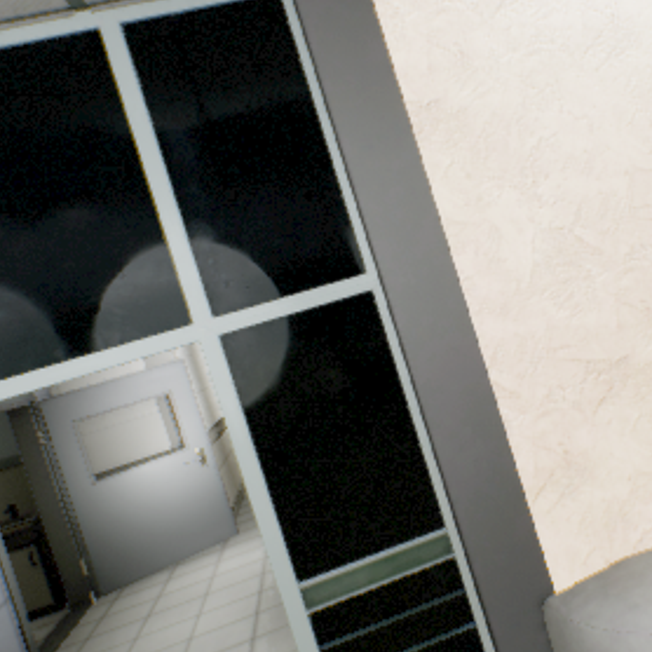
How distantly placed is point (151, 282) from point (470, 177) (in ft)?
4.33

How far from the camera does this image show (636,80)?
3.05m

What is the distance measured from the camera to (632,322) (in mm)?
3031

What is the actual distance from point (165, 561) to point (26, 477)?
5.81 ft

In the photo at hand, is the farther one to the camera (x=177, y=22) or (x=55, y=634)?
(x=55, y=634)

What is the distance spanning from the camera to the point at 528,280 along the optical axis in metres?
3.02

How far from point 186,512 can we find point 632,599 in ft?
21.4

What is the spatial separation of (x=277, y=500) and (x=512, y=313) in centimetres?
120

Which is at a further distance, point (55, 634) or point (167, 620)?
point (55, 634)

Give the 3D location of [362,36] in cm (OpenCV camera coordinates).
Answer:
(17, -116, 299)

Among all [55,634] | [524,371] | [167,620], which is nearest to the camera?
[524,371]

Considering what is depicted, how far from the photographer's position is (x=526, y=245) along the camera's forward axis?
3.02 m

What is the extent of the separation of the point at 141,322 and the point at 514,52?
6.09 feet

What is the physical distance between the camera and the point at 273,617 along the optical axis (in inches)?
225

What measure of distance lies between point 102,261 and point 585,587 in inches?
88.2

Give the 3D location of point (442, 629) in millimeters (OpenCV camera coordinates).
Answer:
(496, 1241, 3062)

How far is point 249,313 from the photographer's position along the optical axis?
9.97 feet

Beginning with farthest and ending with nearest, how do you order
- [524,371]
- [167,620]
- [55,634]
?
[55,634], [167,620], [524,371]

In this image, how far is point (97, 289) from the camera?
3.05m

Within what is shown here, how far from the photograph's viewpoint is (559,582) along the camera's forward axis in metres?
3.00

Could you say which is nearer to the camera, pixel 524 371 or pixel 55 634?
pixel 524 371

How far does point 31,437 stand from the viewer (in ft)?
26.5

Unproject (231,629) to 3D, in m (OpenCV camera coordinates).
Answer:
(-0.63, 2.22, 5.79)
